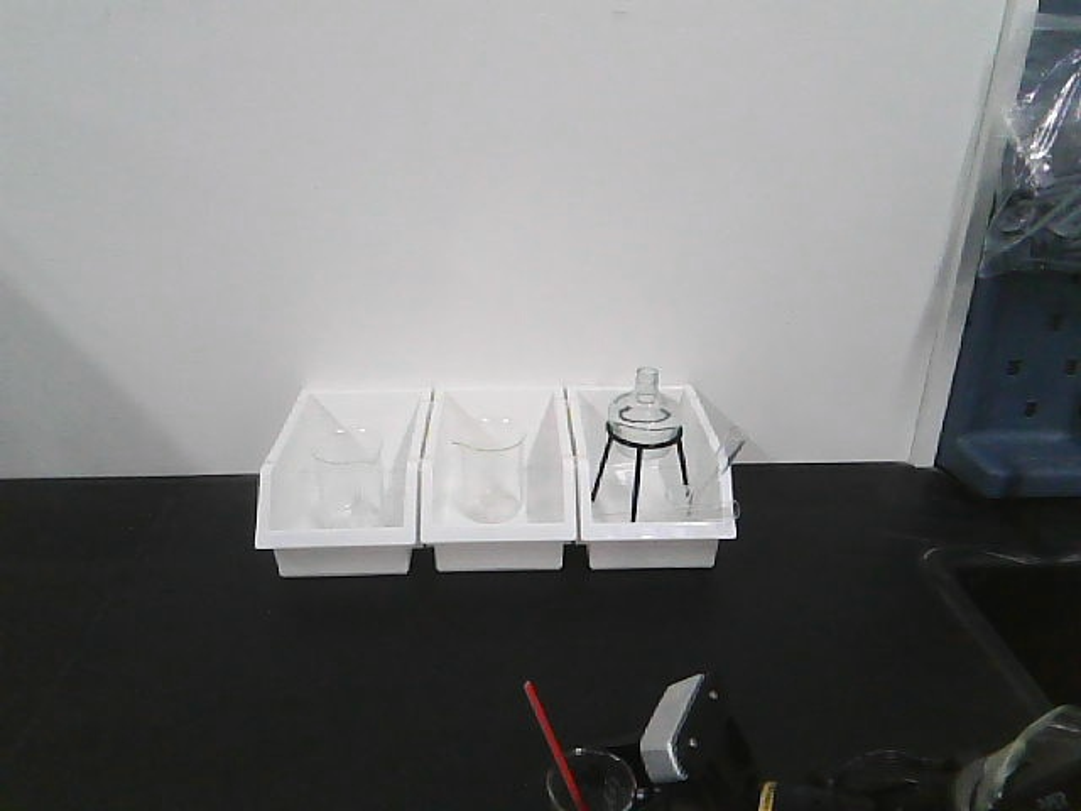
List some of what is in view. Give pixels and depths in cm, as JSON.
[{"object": "black wire tripod stand", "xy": [637, 462], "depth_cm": 101.9}, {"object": "blue plastic rack", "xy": [1010, 429], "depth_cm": 101.3}, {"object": "small glass tube", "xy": [723, 465], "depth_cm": 83.6}, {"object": "round glass flask", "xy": [647, 414], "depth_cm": 89.2}, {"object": "clear plastic bag", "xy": [1036, 227], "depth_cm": 85.0}]
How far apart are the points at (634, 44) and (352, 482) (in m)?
0.580
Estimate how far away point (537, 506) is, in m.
0.966
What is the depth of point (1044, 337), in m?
0.975
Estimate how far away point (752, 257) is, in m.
0.948
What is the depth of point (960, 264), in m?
0.949
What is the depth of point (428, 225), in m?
0.919
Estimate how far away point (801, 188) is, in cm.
92.7
